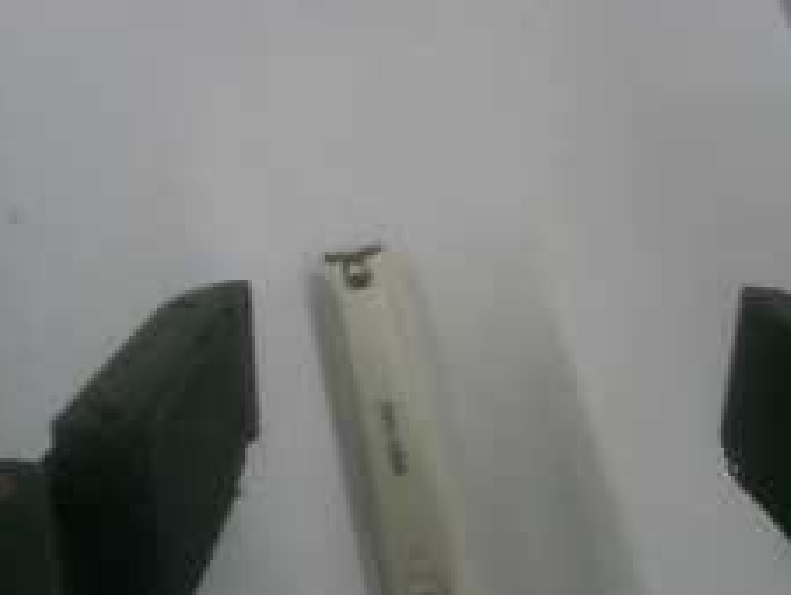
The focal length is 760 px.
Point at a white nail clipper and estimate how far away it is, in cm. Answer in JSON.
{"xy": [421, 575], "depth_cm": 12.2}
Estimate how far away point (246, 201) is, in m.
0.146
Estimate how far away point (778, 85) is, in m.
0.160
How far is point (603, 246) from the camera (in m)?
0.148
